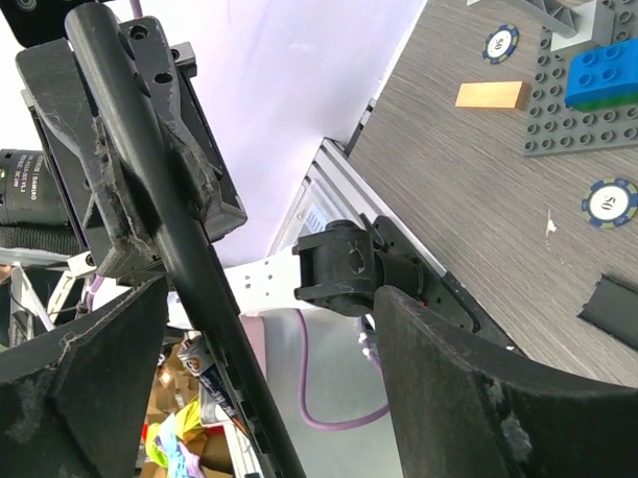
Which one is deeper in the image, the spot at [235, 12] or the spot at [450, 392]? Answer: the spot at [235, 12]
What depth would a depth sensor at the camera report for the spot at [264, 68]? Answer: 63 cm
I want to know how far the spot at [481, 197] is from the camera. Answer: 47 cm
